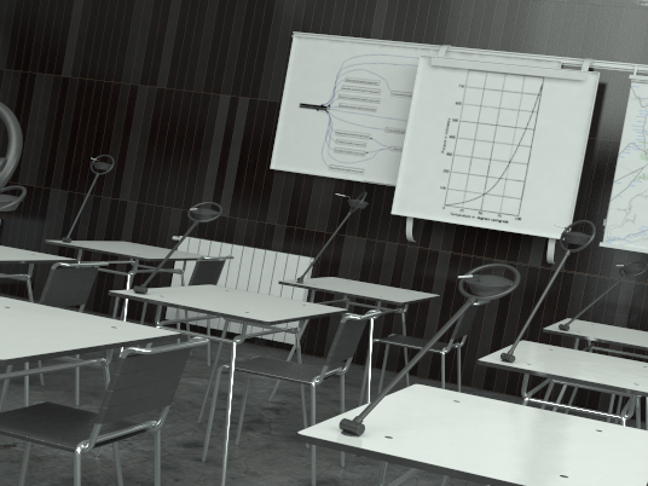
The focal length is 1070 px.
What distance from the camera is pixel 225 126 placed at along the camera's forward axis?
787cm

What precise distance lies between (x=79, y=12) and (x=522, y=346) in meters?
5.30

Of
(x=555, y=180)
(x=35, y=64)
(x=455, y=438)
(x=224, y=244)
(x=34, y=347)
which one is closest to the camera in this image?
(x=455, y=438)

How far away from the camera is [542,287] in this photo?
703 centimetres

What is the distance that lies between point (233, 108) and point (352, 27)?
1056 millimetres

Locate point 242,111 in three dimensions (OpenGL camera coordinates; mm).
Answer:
(-593, 956, -7822)

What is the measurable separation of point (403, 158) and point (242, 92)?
1.42m

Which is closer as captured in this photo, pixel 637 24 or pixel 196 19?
pixel 637 24

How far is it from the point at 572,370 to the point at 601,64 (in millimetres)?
3606

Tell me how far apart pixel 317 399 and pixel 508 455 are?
379 centimetres

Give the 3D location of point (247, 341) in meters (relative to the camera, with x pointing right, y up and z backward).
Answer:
(-0.55, -0.71, -7.78)

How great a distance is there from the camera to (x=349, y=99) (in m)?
7.49

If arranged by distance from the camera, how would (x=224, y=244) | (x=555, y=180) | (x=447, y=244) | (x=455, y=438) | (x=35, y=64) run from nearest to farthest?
(x=455, y=438)
(x=555, y=180)
(x=447, y=244)
(x=224, y=244)
(x=35, y=64)

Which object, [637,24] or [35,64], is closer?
[637,24]

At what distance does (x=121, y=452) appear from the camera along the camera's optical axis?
4.37 metres

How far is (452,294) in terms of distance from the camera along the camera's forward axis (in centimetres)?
724

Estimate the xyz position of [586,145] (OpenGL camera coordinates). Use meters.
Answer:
(1.72, 0.64, -6.94)

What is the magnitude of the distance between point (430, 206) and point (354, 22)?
4.85ft

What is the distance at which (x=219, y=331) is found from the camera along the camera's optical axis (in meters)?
7.86

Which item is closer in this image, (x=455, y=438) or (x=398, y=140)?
(x=455, y=438)

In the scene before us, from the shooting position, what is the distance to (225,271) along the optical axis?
305 inches

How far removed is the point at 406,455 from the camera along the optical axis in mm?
2178

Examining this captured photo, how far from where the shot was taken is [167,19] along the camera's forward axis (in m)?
8.07
